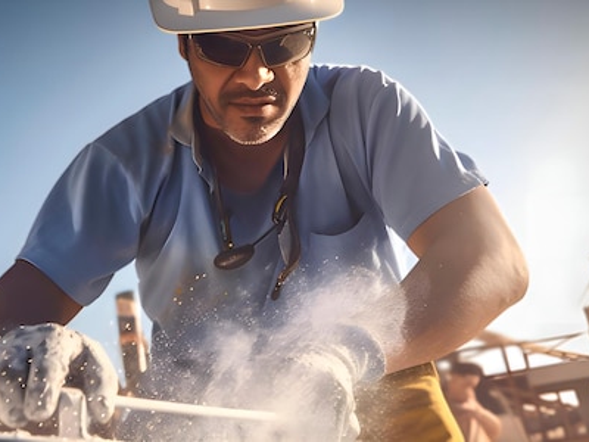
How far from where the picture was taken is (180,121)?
8.02ft

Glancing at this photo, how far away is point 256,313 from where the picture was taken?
2316mm

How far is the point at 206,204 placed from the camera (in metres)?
2.41

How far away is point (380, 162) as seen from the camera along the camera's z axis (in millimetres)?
2243

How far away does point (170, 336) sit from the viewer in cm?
244

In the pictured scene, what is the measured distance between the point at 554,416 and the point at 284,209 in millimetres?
12077

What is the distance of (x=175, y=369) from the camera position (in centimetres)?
221

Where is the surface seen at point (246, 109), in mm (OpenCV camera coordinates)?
(-174, -411, 2247)

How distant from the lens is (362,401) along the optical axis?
2134 mm

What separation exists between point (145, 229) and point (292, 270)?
0.66 metres

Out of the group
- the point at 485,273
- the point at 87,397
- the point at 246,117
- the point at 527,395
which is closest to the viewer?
the point at 87,397

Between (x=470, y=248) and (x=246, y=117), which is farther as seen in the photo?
(x=246, y=117)

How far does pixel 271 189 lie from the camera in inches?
95.3

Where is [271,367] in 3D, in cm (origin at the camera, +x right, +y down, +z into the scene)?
(-6, 37, 153)

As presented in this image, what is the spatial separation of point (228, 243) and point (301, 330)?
49 cm

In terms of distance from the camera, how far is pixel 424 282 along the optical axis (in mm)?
1863

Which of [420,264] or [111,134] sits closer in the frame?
[420,264]

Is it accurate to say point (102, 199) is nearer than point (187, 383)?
No

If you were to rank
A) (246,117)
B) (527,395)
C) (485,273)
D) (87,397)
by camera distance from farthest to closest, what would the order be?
(527,395)
(246,117)
(485,273)
(87,397)

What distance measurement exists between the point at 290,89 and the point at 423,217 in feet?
2.32

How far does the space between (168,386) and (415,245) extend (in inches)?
39.6

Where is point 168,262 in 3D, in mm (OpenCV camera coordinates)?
(-494, 166, 2443)

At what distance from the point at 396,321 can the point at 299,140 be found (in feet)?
2.99
